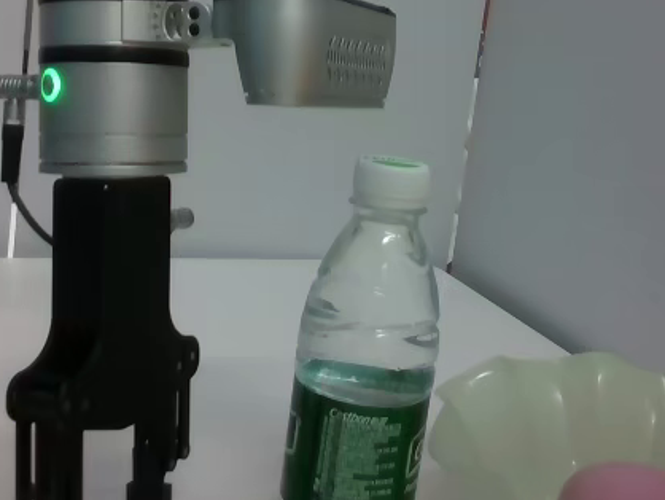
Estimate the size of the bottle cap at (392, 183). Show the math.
Actual size ~ 3.1 cm
Opposite edges: (353, 183), (428, 183)
Apparent size = 428 - 353 = 75 px
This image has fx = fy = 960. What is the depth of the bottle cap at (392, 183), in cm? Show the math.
Depth = focal length * actual size / apparent size = 960 * 3.1 / 75 = 39.7 cm
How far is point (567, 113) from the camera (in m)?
0.78
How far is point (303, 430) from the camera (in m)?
0.40
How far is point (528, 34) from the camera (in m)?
0.84
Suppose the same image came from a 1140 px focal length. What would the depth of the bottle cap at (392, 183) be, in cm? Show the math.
Depth = focal length * actual size / apparent size = 1140 * 3.1 / 75 = 47.1 cm
